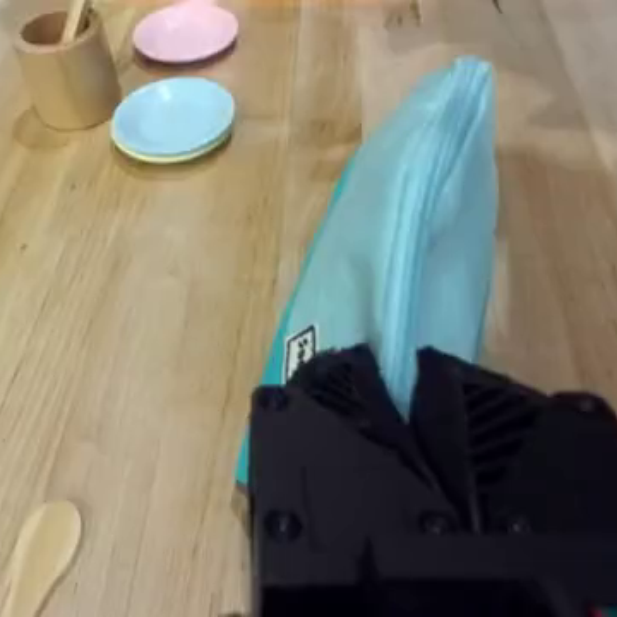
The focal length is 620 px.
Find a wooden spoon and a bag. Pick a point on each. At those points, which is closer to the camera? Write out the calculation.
Wooden spoon: pixel (40, 549), depth ≈ 24.8 cm
Bag: pixel (425, 240), depth ≈ 22.1 cm
Compare the depths: 22.1 < 24.8
Closer to the camera: bag
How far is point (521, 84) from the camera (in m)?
0.41
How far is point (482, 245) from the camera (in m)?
0.25
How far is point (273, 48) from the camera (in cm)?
46.3
